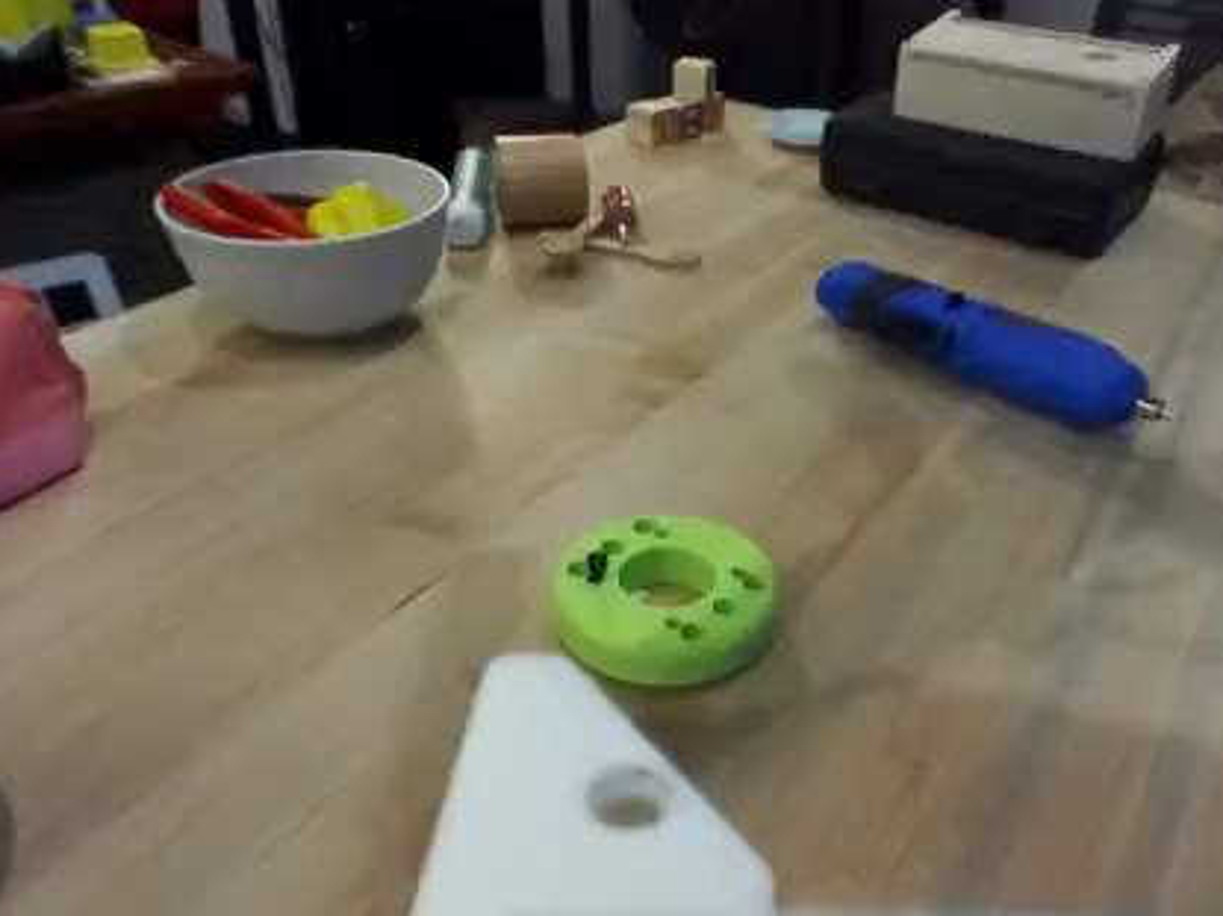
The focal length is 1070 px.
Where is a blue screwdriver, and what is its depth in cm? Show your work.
Position in the image: (988, 346)
Opposite edges: (815, 292), (1164, 409)
Size in pixels = √((1164 − 815)² + (409 − 292)²) = 368 px
Physical size ≈ 21.2 cm
Depth = focal length × physical size ÷ size in pixels = 1070 × 21.2 ÷ 368 = 61.6 cm
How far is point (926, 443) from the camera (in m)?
0.555
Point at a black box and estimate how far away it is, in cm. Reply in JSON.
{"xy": [991, 175], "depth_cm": 77.1}
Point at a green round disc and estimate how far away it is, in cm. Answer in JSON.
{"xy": [664, 596], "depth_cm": 43.7}
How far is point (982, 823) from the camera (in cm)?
35.9
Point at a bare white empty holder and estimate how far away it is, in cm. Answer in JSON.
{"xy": [602, 852], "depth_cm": 12.7}
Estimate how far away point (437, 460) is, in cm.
51.5
